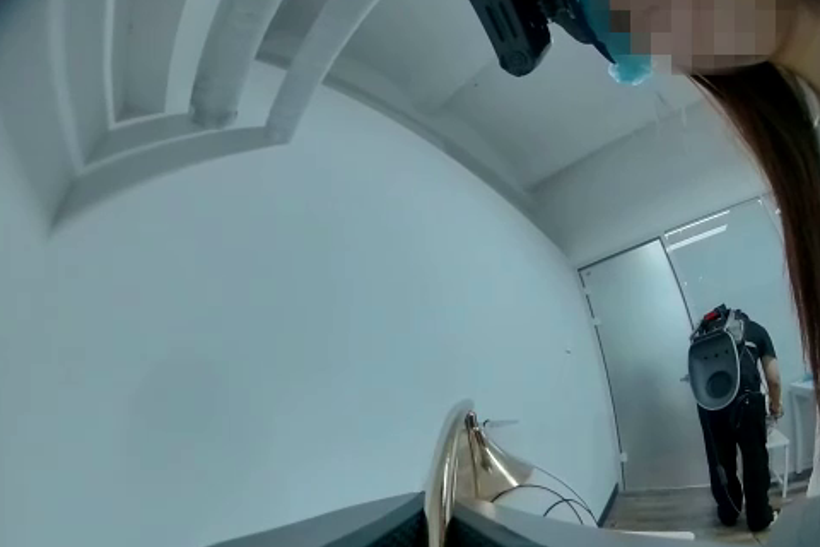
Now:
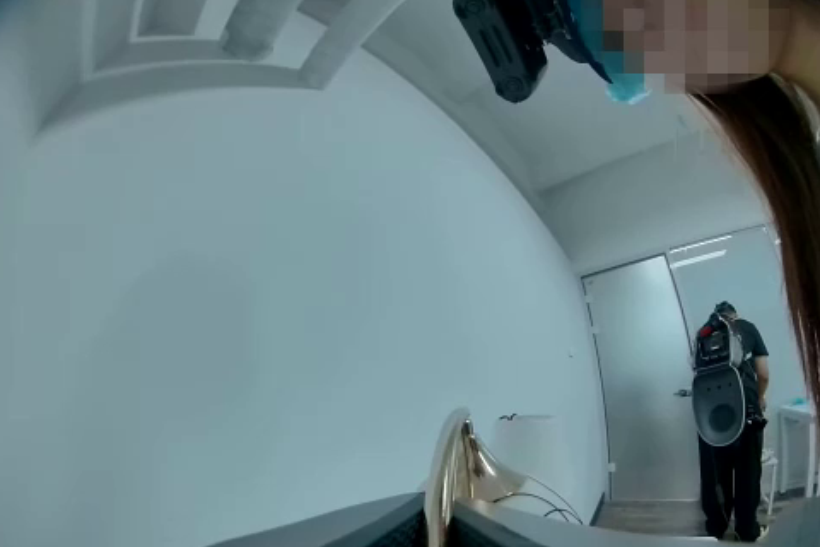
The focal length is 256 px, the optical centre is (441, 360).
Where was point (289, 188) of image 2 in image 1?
[273, 247]
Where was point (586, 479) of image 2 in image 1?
[595, 471]
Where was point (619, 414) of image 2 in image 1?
[627, 403]
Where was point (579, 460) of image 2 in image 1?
[584, 453]
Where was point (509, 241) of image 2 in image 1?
[493, 249]
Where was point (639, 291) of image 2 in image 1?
[638, 277]
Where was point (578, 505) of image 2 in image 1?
[587, 495]
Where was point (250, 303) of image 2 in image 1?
[252, 351]
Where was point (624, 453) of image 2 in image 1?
[635, 442]
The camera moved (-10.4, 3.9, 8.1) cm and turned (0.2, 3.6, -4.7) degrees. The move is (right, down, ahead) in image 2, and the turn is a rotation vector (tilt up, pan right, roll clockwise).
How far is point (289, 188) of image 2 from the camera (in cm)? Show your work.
In image 1: (273, 247)
Lens distortion: too large to triangulate
Depth by eye: about 39.8 cm
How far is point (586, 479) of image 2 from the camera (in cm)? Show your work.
In image 1: (595, 471)
Lens distortion: too large to triangulate
Depth by eye: about 162.1 cm
